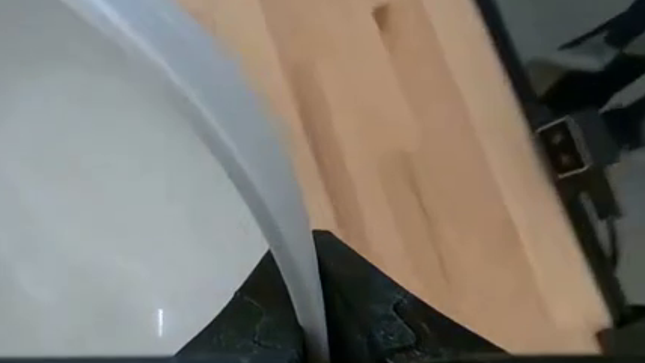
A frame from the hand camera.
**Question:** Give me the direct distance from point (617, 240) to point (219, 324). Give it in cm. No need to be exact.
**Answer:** 43

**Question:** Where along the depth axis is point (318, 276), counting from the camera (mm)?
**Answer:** 83

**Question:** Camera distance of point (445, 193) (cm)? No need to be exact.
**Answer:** 42

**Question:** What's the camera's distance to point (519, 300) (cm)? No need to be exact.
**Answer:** 41

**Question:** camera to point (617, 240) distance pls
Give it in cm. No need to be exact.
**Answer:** 41

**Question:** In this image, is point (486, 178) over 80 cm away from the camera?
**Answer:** No.

